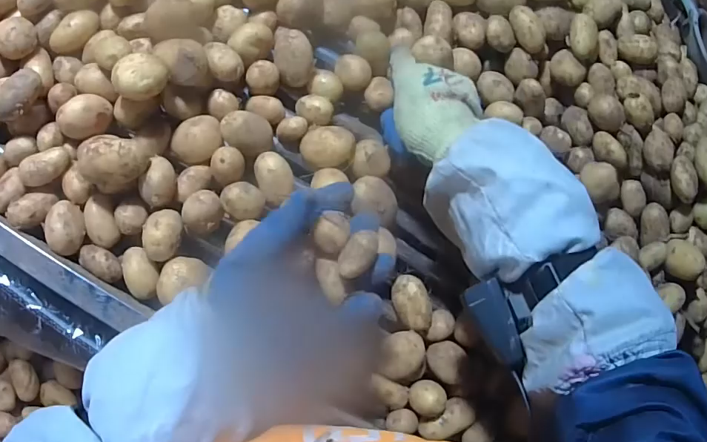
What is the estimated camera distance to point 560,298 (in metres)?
0.292

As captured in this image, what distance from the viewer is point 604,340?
0.853 ft

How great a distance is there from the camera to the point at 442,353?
1.509ft

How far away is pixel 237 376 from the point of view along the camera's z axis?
0.297 meters

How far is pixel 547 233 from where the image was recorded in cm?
31.7

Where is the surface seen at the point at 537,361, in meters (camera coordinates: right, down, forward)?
(0.145, 0.102, 0.316)

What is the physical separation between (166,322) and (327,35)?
361 millimetres

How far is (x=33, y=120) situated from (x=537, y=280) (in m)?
0.476

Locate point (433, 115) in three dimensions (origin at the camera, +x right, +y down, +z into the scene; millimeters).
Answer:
(75, -93, 399)

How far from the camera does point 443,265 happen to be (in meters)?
0.518

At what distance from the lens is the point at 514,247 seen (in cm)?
32.2

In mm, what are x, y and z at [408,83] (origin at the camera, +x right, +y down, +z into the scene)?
(56, -129, 419)

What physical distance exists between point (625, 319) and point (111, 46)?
0.476 m

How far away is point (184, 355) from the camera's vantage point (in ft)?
0.888

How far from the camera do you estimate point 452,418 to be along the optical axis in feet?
1.486
